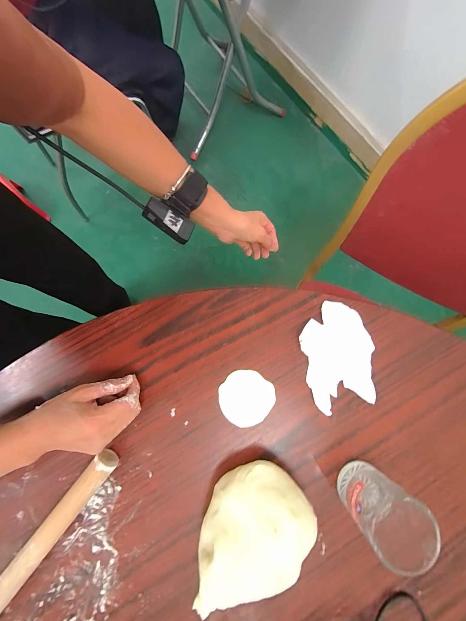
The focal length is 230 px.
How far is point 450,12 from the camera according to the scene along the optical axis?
799 mm

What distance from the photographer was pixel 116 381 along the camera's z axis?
0.300 meters

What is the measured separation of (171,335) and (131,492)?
20.9 centimetres

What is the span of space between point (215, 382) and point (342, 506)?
0.225m

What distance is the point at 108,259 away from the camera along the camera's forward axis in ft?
3.906

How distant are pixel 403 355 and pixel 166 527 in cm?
39.2

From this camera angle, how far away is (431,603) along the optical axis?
285 millimetres

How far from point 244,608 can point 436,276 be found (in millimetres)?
654

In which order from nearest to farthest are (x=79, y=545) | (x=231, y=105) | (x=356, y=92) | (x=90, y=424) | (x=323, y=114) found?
(x=90, y=424), (x=79, y=545), (x=356, y=92), (x=323, y=114), (x=231, y=105)

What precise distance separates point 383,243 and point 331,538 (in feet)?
1.728

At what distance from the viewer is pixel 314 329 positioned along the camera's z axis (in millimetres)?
330

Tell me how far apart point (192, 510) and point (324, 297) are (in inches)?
13.19

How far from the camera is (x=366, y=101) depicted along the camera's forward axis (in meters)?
1.085

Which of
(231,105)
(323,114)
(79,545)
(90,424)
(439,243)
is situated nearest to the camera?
(90,424)

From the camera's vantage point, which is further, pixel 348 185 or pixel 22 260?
pixel 348 185

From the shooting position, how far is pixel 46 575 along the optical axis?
0.945 feet

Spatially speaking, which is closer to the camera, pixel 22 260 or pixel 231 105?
pixel 22 260

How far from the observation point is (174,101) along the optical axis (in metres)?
0.939

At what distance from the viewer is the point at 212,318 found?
0.346 m

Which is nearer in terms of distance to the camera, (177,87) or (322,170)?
(177,87)

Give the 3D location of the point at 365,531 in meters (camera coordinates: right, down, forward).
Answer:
(0.134, 0.223, 0.237)

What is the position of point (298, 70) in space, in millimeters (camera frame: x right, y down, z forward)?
(328, -1206, 1177)

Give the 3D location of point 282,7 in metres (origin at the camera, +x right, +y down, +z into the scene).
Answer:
(0.224, -1.384, 1.070)
